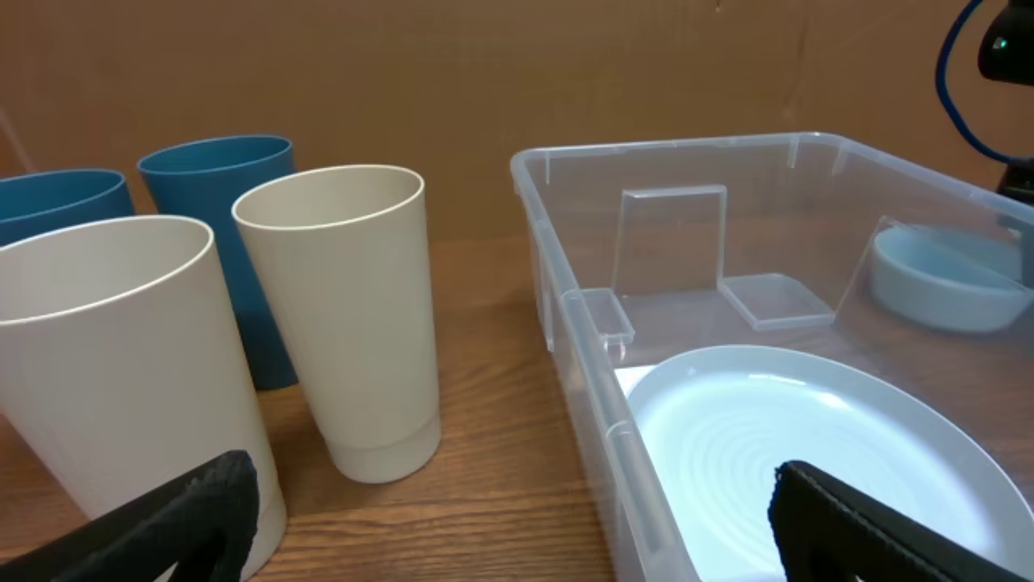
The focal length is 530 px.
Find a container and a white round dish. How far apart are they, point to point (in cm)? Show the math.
Container: pixel (705, 235), depth: about 46.4 cm
White round dish: pixel (945, 272), depth: about 35.2 cm
Offset in the image plane: about 13.1 cm
Depth offset = 46.4 - 35.2 = 11.2 cm
Total distance = sqrt(offset in the image plane^2 + depth offset^2) = sqrt(13.1^2 + 11.2^2) = 17.2 cm
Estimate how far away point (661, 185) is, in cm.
44.2
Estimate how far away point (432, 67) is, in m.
0.528
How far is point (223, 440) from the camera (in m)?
0.216
